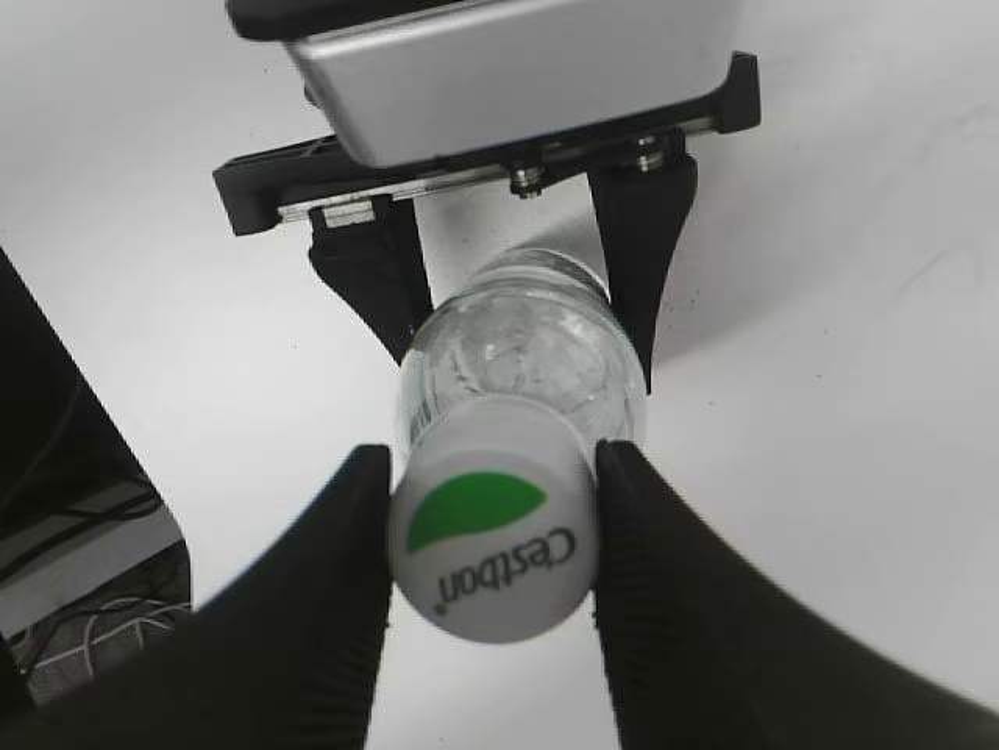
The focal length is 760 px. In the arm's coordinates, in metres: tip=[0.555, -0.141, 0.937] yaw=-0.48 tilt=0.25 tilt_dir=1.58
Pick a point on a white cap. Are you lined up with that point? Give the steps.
White cap: at (492, 539)
Where the gripper would land: (496, 506)
Gap right in the picture ≈ 0.001 m
Gap up in the picture ≈ 0.004 m
Picture right, in the arm's axes = (cos(yaw), sin(yaw)) = (cos(-0.48), sin(-0.48)) = (0.887, -0.462)
Picture up, in the arm's axes = (-sin(yaw), cos(yaw)) = (0.462, 0.887)
Move = gap right × picture right + gap up × picture up = 0.001 × (0.887, -0.462) + 0.004 × (0.462, 0.887) = (0.003, 0.003) m
New position = tip + move = (0.555, -0.141) + (0.003, 0.003) = (0.558, -0.138) m
Distance to move = √(0.003² + 0.003²) = 0.004 m
Lined up (within 0.02 m)? 0.004 < 0.02, so yes
